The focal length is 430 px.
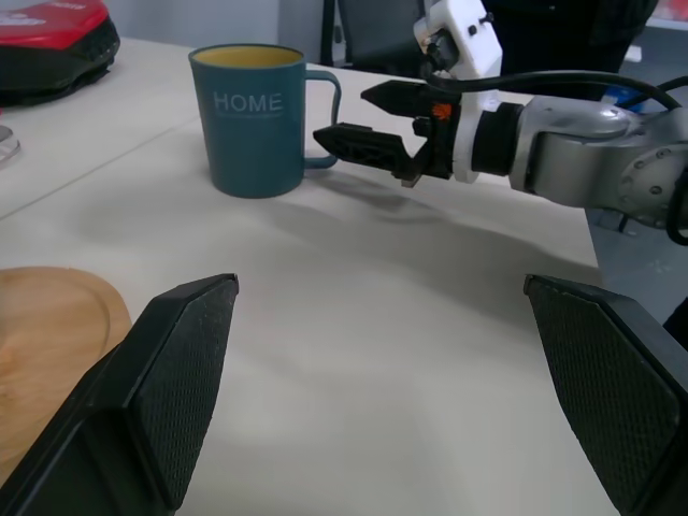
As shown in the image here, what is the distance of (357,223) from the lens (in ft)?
1.040

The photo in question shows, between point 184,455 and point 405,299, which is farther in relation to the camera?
point 405,299

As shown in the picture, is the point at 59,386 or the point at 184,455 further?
the point at 59,386

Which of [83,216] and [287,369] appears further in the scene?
[83,216]

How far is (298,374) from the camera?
20.6 centimetres

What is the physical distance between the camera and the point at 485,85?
0.220m

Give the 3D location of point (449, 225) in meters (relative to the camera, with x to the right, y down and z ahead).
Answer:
(0.079, -0.026, 0.318)

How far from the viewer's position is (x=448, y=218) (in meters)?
0.325

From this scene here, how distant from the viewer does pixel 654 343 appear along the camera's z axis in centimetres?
6.6

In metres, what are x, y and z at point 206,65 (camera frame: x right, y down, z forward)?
(-0.087, -0.124, 0.268)

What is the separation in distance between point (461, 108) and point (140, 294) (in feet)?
0.741

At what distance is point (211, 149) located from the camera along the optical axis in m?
0.313

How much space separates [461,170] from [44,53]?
432mm

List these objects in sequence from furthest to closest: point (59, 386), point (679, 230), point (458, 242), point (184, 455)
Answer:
point (458, 242), point (679, 230), point (59, 386), point (184, 455)

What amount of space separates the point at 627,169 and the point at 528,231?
0.291ft

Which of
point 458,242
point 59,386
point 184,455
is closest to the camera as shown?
point 184,455

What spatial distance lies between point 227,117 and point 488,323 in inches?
8.37

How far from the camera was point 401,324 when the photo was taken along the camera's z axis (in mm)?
236

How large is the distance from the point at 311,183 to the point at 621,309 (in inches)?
12.01

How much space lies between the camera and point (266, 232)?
303 millimetres

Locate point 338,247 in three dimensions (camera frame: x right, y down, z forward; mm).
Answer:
(-4, -8, 292)

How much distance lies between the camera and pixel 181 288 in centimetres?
8.5

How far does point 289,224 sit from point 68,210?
0.165 meters
